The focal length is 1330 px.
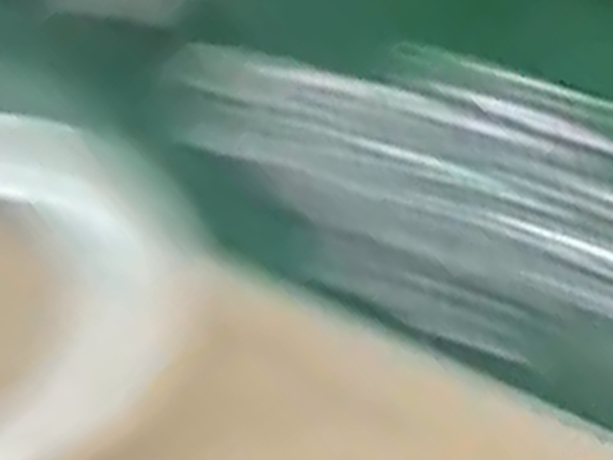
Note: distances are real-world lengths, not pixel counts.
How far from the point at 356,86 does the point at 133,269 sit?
0.147 m

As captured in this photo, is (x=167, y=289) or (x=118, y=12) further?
(x=118, y=12)

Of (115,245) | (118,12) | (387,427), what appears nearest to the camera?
(387,427)

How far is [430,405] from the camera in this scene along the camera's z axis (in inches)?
24.59

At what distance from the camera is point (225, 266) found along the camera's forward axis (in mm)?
673

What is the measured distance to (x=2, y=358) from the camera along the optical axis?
0.631 m

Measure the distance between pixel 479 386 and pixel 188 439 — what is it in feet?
0.485

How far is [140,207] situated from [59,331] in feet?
0.264

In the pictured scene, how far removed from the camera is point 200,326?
0.650 m

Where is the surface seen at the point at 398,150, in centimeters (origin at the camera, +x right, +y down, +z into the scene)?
(4.6, -4.0, 67.1)

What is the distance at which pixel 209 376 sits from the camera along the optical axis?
2.009 feet

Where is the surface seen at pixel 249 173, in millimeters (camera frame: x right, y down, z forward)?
(-30, -29, 688)

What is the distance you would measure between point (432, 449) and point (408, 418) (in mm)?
20

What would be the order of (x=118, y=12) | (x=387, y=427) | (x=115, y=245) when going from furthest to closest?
(x=118, y=12) > (x=115, y=245) > (x=387, y=427)

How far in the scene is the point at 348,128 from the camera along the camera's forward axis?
0.678 meters

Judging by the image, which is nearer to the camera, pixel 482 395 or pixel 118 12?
pixel 482 395

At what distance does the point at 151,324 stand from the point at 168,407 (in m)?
0.076

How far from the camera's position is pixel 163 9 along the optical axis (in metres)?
0.773

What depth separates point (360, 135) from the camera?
26.63 inches

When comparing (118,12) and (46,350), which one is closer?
(46,350)

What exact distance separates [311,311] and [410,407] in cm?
7.3

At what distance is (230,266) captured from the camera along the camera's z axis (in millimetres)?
672

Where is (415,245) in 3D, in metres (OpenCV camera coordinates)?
(0.054, 0.008, 0.665)
